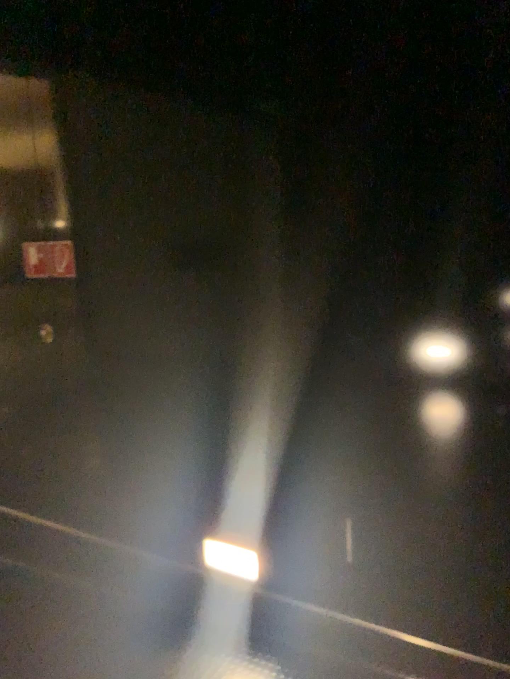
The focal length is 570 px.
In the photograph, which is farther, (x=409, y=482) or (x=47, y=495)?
(x=47, y=495)

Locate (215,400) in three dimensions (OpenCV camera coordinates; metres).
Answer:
(-0.15, 0.27, 2.22)

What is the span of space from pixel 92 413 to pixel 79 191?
977 mm

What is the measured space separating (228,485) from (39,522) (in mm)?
1196

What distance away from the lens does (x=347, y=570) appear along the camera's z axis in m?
2.04

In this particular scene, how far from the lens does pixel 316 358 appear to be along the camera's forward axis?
1.95 meters

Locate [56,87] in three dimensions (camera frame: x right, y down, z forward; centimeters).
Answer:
(-81, -100, 234)

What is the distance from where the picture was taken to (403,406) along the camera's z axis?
1.81 m

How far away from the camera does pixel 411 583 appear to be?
6.27 feet

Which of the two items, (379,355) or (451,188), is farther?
(379,355)

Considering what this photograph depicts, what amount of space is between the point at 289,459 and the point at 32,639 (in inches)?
54.5

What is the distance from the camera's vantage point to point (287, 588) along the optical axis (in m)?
2.21

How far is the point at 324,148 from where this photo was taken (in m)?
1.81

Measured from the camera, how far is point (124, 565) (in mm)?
2709

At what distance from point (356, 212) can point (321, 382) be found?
58 cm

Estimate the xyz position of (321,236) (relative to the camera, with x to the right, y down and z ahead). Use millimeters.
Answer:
(220, -313, 1863)

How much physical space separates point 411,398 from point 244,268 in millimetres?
725

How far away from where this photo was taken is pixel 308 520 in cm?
210

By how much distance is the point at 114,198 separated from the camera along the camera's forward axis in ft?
7.48

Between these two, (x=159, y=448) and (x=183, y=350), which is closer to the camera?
(x=183, y=350)

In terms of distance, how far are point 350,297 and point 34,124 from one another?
65.2 inches

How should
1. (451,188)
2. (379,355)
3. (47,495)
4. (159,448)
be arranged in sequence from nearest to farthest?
1. (451,188)
2. (379,355)
3. (159,448)
4. (47,495)

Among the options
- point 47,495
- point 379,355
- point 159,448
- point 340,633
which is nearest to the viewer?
point 379,355
